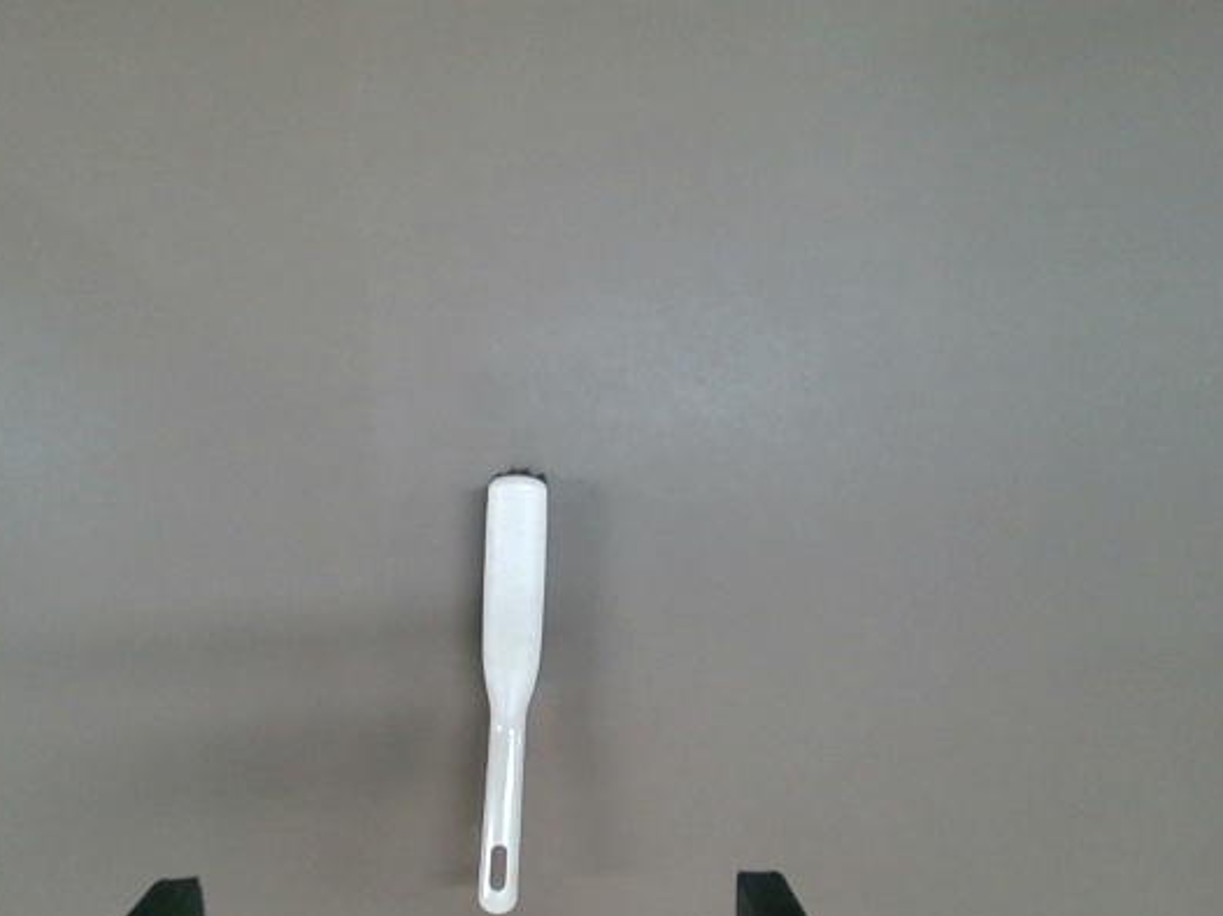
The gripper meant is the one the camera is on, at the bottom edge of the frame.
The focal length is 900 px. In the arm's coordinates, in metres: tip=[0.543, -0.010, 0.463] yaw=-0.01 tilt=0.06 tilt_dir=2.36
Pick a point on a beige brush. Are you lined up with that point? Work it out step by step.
Beige brush: at (512, 628)
Spot straight below the gripper: (534, 603)
Offset right in the image: about -0.015 m
Offset up in the image: about -0.015 m
Image right, in the arm's axes = (cos(yaw), sin(yaw)) = (cos(-0.01), sin(-0.01)) = (1.000, -0.010)
Image up, in the arm's axes = (-sin(yaw), cos(yaw)) = (0.010, 1.000)
Move = offset right * image right + offset up * image up = -0.015 * (1.000, -0.010) + (-0.015) * (0.010, 1.000) = (-0.015, -0.015) m
Goal = tip + move = (0.543, -0.010) + (-0.015, -0.015) = (0.528, -0.025) m
Length of the move = sqrt((-0.015)^2 + (-0.015)^2) = 0.021 m
Lined up (within 0.02 m)? 0.021 >= 0.02, so no
